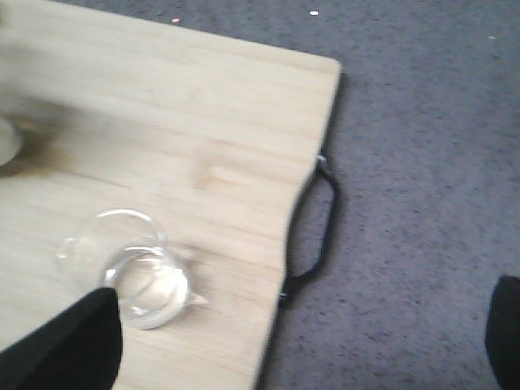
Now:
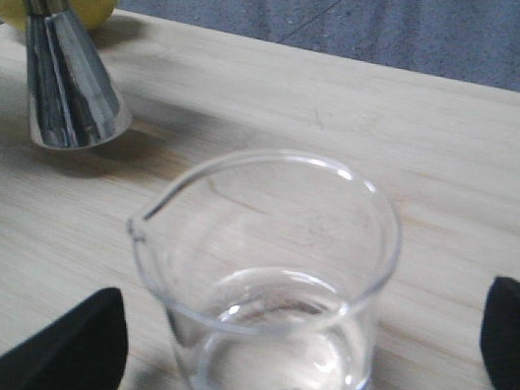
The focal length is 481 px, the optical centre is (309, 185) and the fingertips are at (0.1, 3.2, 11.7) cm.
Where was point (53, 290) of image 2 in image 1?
[21, 259]
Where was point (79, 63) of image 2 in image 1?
out of view
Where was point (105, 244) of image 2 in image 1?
[38, 225]
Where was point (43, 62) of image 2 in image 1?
out of view
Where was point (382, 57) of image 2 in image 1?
[203, 3]
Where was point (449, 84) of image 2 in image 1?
[244, 47]
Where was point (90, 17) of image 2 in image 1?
out of view
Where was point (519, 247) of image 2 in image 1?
[272, 188]
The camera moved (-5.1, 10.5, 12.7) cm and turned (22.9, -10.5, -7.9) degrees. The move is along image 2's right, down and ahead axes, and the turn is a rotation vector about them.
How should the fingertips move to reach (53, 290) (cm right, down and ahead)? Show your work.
Same point in image 1: (21, 259)
Lens distortion: small
Corrected for the turn = (21, 259) rotated by (-22.9, 10.5, 7.9) degrees = (81, 423)
Parallax in y = 423 − 290 = 133 px
Pixels from centre = 423 − 185 = 238 px
Depth = (focal length × move down − pixels from centre × move ahead) ÷ parallax = (481 × 10.5 − 238 × 12.7) ÷ 133 = (5050.5 − 3022.6) ÷ 133 = 2027.9 ÷ 133 = 15.2 cm
Right of the camera = (x − centre x) × depth ÷ focal length = (53 − 309) × 15.2 ÷ 481 = -8.1 cm
Down from the camera = (y − centre y) × depth ÷ focal length = (290 − 185) × 15.2 ÷ 481 = 3.3 cm
Offset = (right, down, depth) − fingertips = (-8.1, 3.3, 15.2) − (0.1, 3.2, 11.7) = (-8.2, 0.1, 3.5) cm
Between the fingers? no
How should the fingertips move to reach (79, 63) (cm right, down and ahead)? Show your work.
Same point in image 1: out of view, so can't triangulate
Depth ≈ 18.4 cm
Right of the camera = (x − centre x) × depth ÷ focal length = (79 − 309) × 18.4 ÷ 481 = -8.8 cm
Down from the camera = (y − centre y) × depth ÷ focal length = (63 − 185) × 18.4 ÷ 481 = -4.7 cm
Offset = (right, down, depth) − fingertips = (-8.8, -4.7, 18.4) − (0.1, 3.2, 11.7) = (-8.9, -7.9, 6.7) cm
Between the fingers? no
